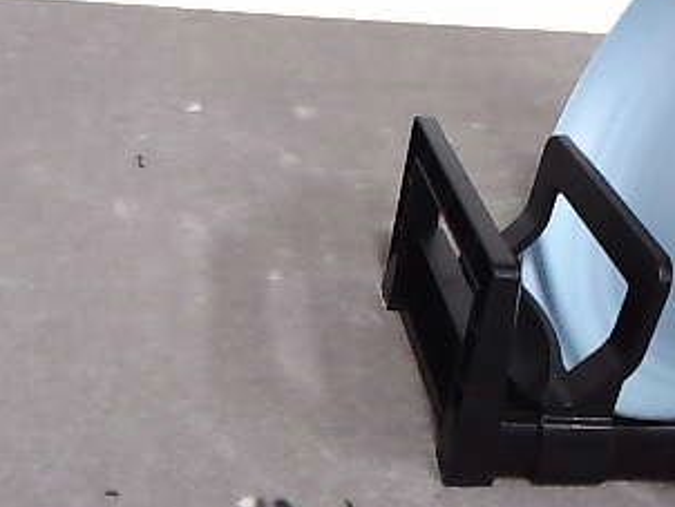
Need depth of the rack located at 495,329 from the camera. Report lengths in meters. 0.295 m
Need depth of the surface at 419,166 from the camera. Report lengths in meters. 0.384 m
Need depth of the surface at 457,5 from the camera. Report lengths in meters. 0.779 m
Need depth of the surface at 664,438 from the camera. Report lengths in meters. 0.325 m
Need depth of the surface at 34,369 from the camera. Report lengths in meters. 0.340 m
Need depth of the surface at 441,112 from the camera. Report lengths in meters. 0.612 m
